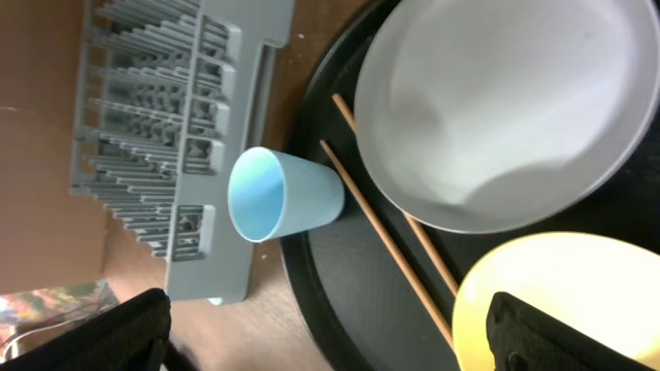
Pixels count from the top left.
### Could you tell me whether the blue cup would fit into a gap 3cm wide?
no

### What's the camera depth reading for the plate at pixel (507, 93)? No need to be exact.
around 22cm

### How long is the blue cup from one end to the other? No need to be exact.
around 10cm

